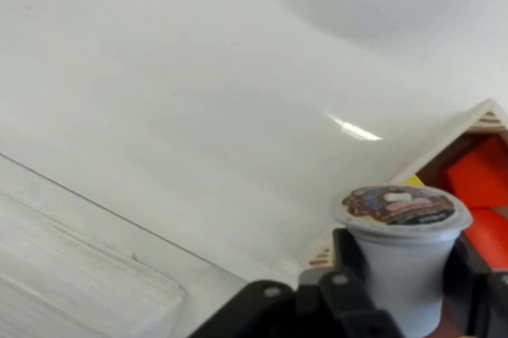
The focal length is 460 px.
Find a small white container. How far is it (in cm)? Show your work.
Position in the image: (410, 280)
Opposite edges: (366, 274), (468, 227)
Size in pixels = √((468 - 366)² + (274 - 227)²) = 112 px
Real size ≈ 3.6 cm
Depth = focal length · real size / size in pixels = 460 · 3.6 / 112 = 14.8 cm
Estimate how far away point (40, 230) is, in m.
0.314
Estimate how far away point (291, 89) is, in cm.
29.8
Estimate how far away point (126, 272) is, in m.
0.312
